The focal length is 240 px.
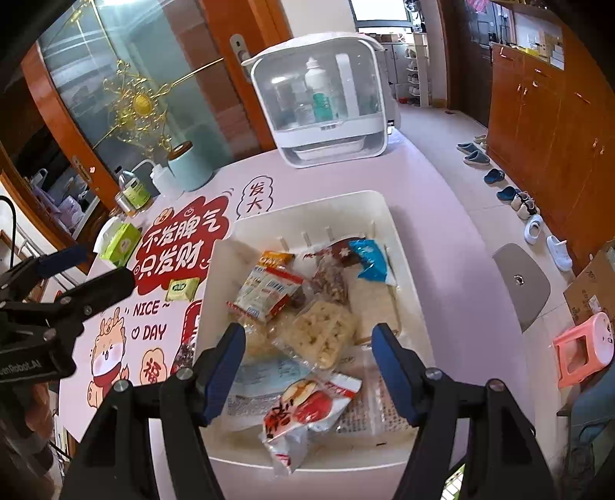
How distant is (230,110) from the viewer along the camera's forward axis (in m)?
0.562

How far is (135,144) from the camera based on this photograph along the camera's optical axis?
574 millimetres

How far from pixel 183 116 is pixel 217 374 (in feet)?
2.517

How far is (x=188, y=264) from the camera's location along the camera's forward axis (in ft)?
1.463

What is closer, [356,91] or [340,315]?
[340,315]

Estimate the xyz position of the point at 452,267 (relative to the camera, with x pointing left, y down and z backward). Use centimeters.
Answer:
(-21.1, 0.5, -29.8)

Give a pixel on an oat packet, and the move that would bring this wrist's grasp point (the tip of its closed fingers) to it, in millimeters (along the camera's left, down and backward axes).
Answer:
[269, 292], offset (49, -2, -158)

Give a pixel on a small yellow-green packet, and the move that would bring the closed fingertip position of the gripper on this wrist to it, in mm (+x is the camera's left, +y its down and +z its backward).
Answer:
(183, 289), offset (231, 8, -259)

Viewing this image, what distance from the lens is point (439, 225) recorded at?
34.4 centimetres

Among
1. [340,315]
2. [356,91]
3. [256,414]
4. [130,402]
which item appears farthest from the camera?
[356,91]

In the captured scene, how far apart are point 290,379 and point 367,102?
497 mm

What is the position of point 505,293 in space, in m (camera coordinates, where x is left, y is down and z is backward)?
(-0.285, 0.042, -0.249)

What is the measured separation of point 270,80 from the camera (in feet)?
1.186

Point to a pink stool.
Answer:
(584, 346)

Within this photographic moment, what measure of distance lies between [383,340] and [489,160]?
215.8 centimetres

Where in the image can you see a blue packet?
(371, 258)

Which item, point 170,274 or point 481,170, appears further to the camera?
point 481,170

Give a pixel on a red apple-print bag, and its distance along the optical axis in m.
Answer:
(308, 412), 0.164 m

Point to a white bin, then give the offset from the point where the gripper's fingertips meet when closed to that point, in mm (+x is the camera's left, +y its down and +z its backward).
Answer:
[309, 207], offset (-1, -116, -193)

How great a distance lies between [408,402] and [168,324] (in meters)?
0.429

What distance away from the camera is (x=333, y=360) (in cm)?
21.7

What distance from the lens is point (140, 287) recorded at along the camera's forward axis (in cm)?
45.3

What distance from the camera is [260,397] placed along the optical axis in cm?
23.2
